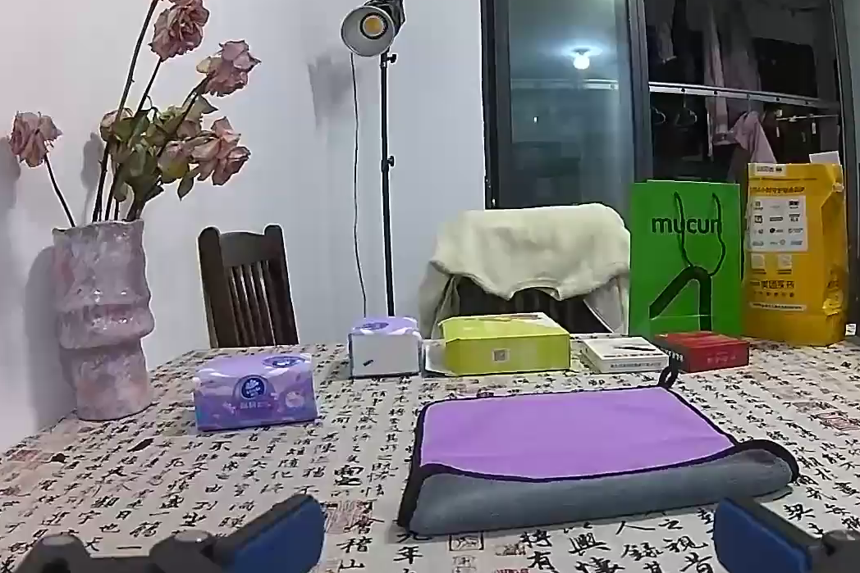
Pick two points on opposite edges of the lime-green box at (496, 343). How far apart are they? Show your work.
Real size ≈ 17.4 cm
Edge pixels: (441, 346), (569, 340)
Size in pixels = √((569 − 441)² + (346 − 340)²) = 128 px
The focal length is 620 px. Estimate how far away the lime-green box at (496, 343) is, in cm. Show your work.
Depth = focal length × real size ÷ size in pixels = 620 × 17.4 ÷ 128 = 84.3 cm
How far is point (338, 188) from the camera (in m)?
2.04
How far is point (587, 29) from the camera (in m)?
2.31
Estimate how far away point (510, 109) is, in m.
2.33
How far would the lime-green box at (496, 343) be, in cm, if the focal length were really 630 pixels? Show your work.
Depth = focal length × real size ÷ size in pixels = 630 × 17.4 ÷ 128 = 85.6 cm
